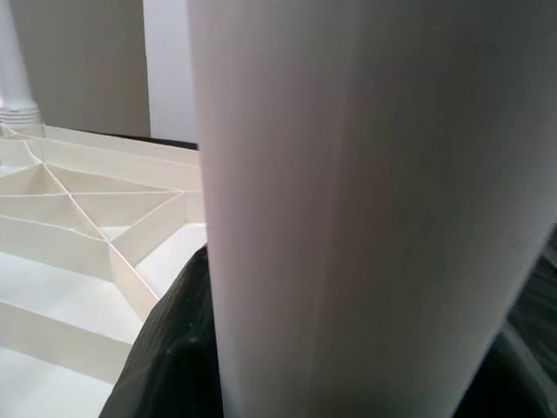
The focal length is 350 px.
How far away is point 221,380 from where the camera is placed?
63 mm

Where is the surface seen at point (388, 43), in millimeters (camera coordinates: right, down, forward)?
(13, -19, 40)

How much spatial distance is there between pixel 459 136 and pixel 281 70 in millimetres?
24

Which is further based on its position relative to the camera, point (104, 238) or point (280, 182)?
point (104, 238)

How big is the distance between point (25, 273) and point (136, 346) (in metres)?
0.21

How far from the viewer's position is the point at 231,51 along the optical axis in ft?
0.15

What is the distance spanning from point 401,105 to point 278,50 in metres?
0.02

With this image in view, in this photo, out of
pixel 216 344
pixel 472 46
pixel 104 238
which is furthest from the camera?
pixel 104 238

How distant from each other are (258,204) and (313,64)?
0.02m

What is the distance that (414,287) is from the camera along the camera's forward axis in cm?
5.3

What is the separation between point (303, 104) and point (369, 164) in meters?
0.01

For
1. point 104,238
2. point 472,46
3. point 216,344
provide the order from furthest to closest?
point 104,238, point 216,344, point 472,46

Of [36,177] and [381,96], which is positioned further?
[36,177]

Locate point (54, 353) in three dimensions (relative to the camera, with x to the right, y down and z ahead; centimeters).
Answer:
(-10.6, 7.0, 16.6)

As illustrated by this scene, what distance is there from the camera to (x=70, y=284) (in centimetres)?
22.0

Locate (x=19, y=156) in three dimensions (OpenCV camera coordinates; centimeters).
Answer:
(-27.7, -5.1, 37.4)

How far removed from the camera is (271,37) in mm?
44

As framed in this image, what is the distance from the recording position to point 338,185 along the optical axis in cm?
4.8

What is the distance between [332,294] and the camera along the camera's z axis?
0.178 feet

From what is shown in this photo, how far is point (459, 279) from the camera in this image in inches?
2.09

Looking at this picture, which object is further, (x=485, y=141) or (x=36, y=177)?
(x=36, y=177)

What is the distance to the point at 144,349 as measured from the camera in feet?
0.19
